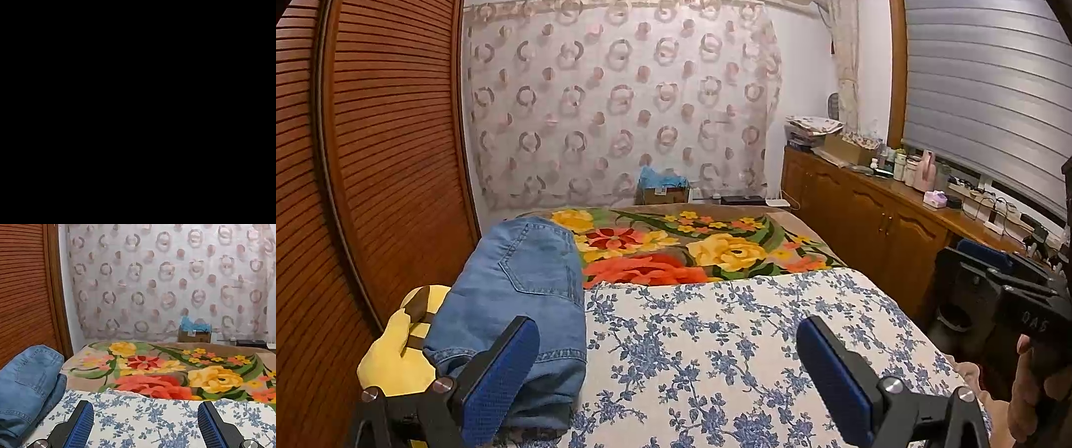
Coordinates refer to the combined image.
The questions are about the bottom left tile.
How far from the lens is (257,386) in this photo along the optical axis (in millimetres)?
924

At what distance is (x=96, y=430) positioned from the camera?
416 millimetres

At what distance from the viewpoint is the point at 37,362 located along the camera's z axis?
484 millimetres

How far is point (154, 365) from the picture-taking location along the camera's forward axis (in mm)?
1246

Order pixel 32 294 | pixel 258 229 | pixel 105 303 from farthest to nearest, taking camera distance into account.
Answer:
1. pixel 105 303
2. pixel 258 229
3. pixel 32 294

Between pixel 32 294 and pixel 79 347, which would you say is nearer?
pixel 32 294

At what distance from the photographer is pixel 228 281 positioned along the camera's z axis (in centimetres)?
185.2

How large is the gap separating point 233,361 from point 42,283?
4.338 ft

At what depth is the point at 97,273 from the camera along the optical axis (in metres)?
2.116

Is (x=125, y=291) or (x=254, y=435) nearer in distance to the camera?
(x=254, y=435)

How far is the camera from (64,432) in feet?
0.308

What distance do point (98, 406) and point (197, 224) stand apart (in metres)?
1.908

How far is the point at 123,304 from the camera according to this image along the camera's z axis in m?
2.167

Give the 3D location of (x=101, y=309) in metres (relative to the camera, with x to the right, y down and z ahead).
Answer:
(-0.399, -0.296, 2.233)

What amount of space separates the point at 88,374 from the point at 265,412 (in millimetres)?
953

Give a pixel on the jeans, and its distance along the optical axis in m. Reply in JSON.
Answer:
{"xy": [18, 392], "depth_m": 0.386}

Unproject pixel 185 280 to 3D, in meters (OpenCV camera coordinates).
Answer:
(0.467, -0.561, 1.963)

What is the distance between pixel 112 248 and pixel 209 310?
117.6cm
